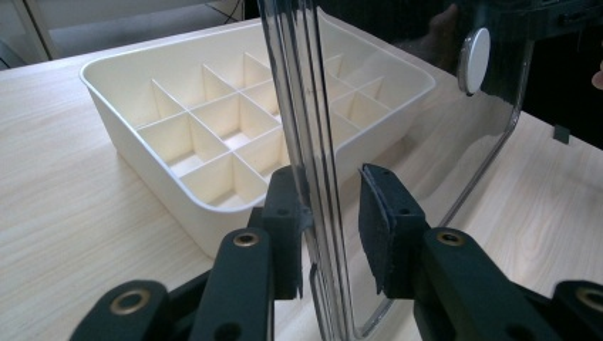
**How far into the scene is the spot at pixel (68, 53), counting from the camera? Report lengths in centimeters. Use a full sentence.**
Looking through the camera, the spot at pixel (68, 53) is about 147.7 centimeters away.

**Tell me the distance between the camera and the spot at pixel (204, 131). Report lengths in centimeters. Use a full sentence.**
Along the camera's viewing axis, the spot at pixel (204, 131) is 26.7 centimeters out.

**Distance of the spot at pixel (68, 53) relative to the spot at pixel (204, 131)? Report lengths in centimeters. Use a full sentence.**
The spot at pixel (68, 53) lies at a distance from the spot at pixel (204, 131) of about 168.2 centimeters.

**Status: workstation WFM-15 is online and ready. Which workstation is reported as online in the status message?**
The workstation reported as online is WFM-15.

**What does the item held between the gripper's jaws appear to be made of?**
Clear plastic

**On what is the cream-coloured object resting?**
A light wood-grain tabletop

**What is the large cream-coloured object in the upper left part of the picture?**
It is an open box divided into compartments.

**Depth estimate for the box located at (128, 91), please. Report lengths in centimeters. Use a full sentence.**
The camera sees the box located at (128, 91) at a depth of 28.8 centimeters.

